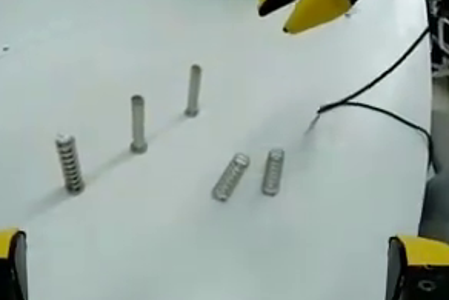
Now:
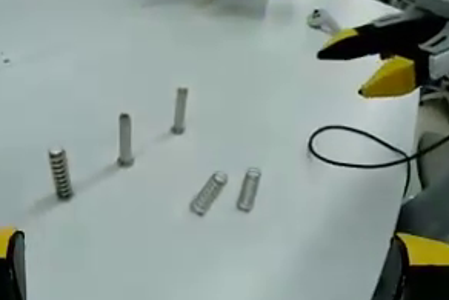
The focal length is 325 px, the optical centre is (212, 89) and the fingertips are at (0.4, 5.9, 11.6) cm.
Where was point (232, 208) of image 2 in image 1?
[255, 193]
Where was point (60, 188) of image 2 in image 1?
[70, 180]
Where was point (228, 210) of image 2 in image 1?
[251, 194]
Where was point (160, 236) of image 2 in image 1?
[180, 226]
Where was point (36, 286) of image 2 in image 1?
[37, 285]
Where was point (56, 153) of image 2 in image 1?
[64, 141]
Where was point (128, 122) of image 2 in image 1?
[141, 104]
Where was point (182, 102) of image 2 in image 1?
[196, 81]
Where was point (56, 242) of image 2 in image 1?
[65, 236]
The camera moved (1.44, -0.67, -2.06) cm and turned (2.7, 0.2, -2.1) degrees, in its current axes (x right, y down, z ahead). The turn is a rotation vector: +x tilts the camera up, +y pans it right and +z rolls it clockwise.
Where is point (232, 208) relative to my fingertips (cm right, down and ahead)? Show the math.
Match in image 1: (255, 193)
Lens distortion: too large to triangulate
Depth by eye: about 29.4 cm
Right of the camera: about 1.8 cm
Down from the camera: about 11.3 cm
From the fingertips = (right, down, depth) - fingertips = (1.8, 11.3, 29.4) - (0.4, 5.9, 11.6) = (1.4, 5.4, 17.8) cm
Is that point where the fingertips would close? no
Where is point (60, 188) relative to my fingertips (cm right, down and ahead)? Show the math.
Match in image 1: (70, 180)
Lens distortion: too large to triangulate
Depth by eye: about 25.7 cm
Right of the camera: about -13.5 cm
Down from the camera: about 8.8 cm
From the fingertips = (right, down, depth) - fingertips = (-13.5, 8.8, 25.7) - (0.4, 5.9, 11.6) = (-13.9, 2.9, 14.1) cm
Is that point where the fingertips would close? no
